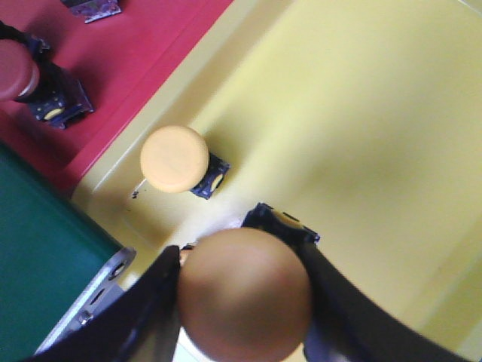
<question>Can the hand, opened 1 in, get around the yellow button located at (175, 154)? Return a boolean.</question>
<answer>false</answer>
